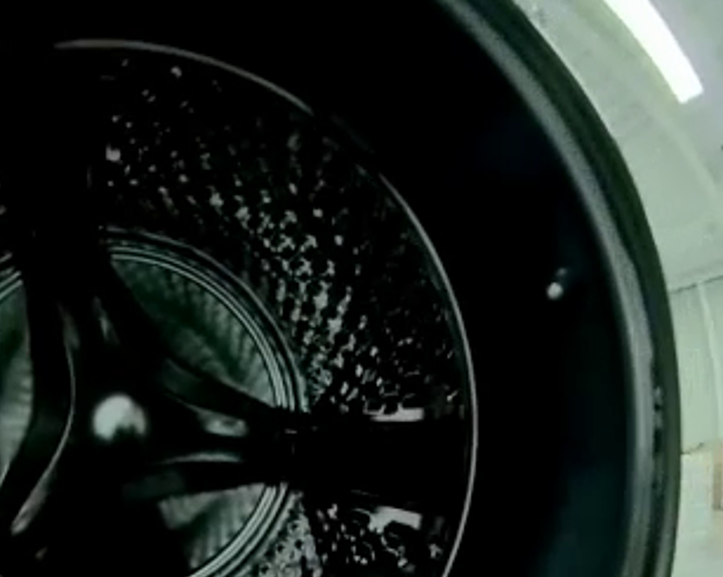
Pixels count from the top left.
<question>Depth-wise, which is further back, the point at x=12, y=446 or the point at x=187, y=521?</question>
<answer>The point at x=187, y=521</answer>
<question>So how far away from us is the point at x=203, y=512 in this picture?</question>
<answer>36.4 centimetres</answer>
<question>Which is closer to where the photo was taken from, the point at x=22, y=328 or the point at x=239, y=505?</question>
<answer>The point at x=22, y=328</answer>
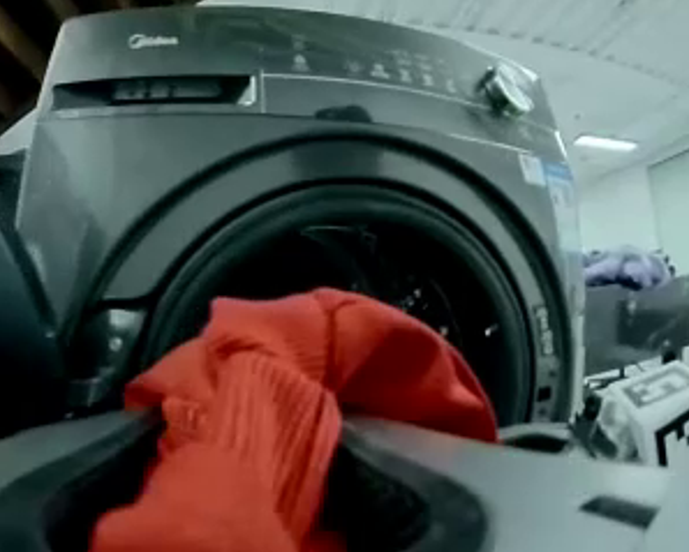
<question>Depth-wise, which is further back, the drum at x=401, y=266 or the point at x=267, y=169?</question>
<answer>The drum at x=401, y=266</answer>
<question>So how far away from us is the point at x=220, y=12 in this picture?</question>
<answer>26.3 centimetres</answer>
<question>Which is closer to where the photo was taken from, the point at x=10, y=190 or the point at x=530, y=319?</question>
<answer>The point at x=530, y=319</answer>
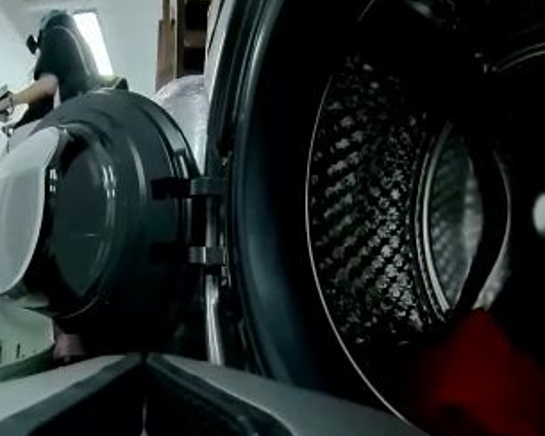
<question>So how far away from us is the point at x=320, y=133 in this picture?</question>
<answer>31.9 centimetres</answer>
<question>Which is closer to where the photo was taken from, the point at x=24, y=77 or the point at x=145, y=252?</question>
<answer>The point at x=145, y=252</answer>
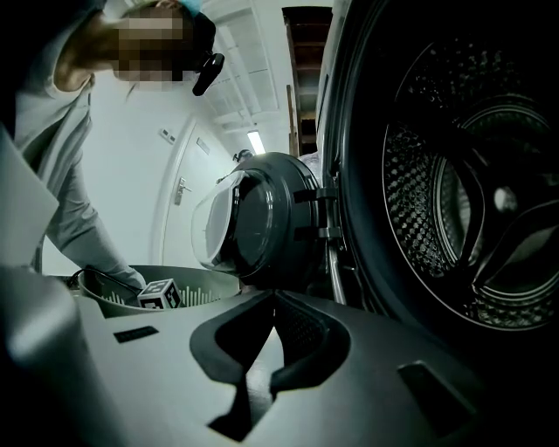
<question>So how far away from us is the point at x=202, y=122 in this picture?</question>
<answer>147.7 centimetres</answer>
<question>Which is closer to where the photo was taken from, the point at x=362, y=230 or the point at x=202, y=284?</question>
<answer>The point at x=362, y=230</answer>
